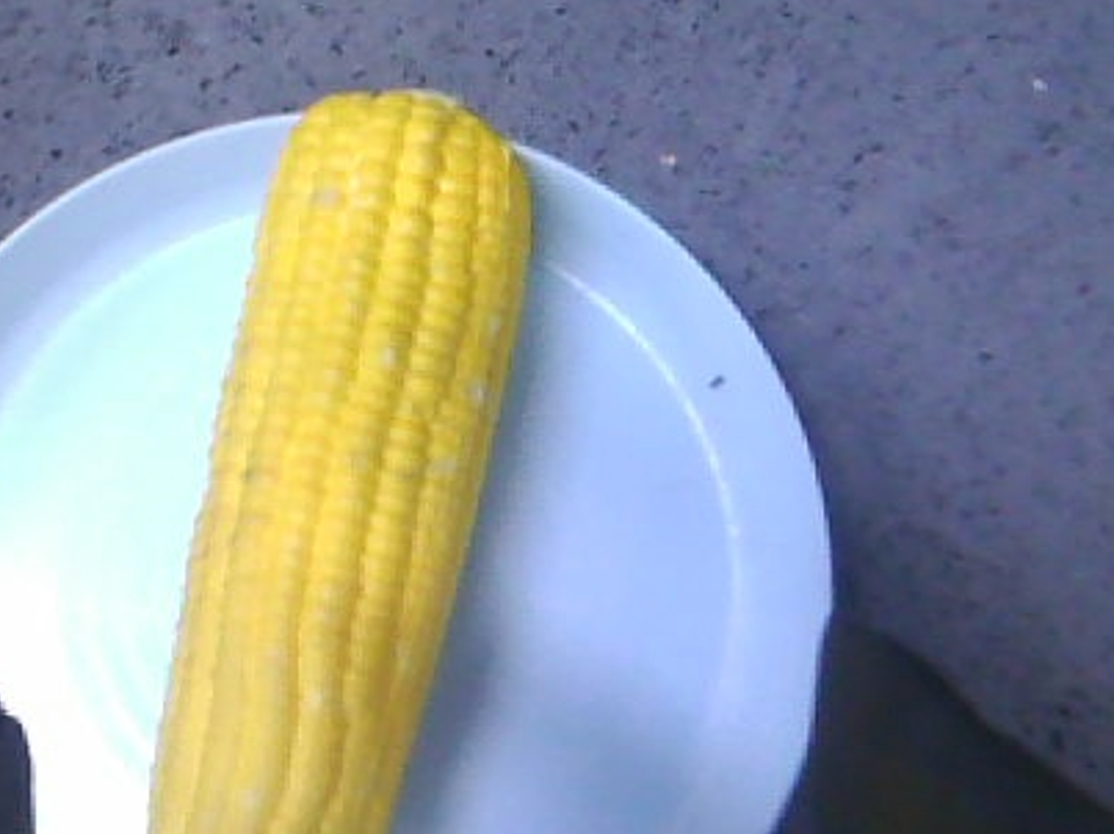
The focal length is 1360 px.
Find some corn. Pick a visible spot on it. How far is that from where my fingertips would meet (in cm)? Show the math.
Where the fingertips would meet: at (438, 777), depth ≈ 11.7 cm
Corn: at (391, 255), depth ≈ 23.3 cm
Forward = object depth − fingertip depth = 23.3 − 11.7 = 11.6 cm
Right of the fingertips ≈ -0.5 cm
Down from the fingertips ≈ -5.7 cm
Straight-line distance = √(forward² + right² + down²) = √(11.6² + (-0.5)² + (-5.7)²) = 12.9 cm
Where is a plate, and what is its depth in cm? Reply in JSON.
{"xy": [612, 747], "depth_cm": 26.1}
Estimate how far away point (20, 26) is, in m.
0.301
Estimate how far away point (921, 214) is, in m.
0.283
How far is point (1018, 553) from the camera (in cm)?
26.8
